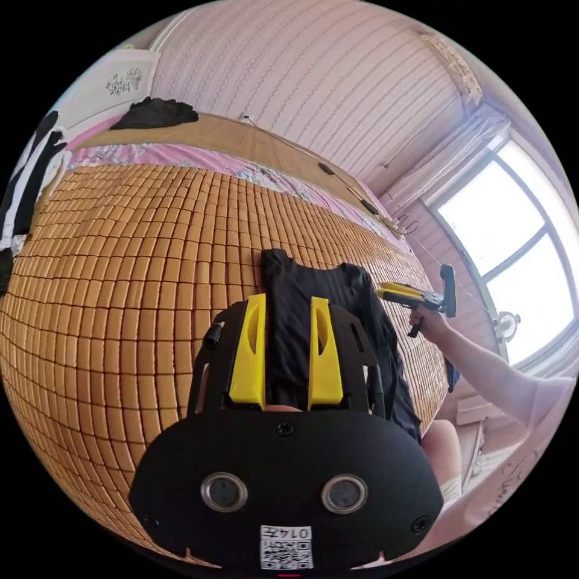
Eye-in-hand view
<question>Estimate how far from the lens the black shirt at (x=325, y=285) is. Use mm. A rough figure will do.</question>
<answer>approx. 351mm</answer>
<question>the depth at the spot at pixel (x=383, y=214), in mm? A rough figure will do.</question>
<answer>approx. 1133mm</answer>
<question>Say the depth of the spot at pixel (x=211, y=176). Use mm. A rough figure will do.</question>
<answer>approx. 334mm</answer>
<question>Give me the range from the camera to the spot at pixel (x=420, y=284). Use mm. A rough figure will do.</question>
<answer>approx. 831mm</answer>
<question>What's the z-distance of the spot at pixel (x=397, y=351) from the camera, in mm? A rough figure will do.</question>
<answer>approx. 368mm</answer>
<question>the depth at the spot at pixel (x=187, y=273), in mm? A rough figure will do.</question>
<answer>approx. 210mm</answer>
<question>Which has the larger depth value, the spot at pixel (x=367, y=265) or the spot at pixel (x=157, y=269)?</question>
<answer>the spot at pixel (x=367, y=265)</answer>
